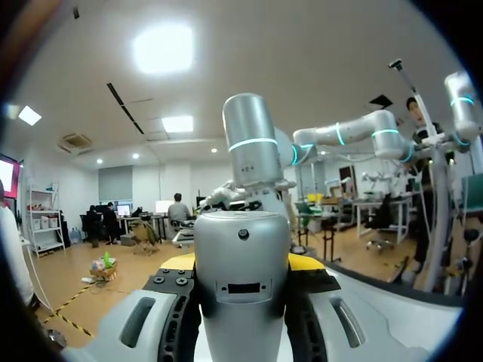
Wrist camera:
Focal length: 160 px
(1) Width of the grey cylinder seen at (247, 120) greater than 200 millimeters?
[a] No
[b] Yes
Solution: a
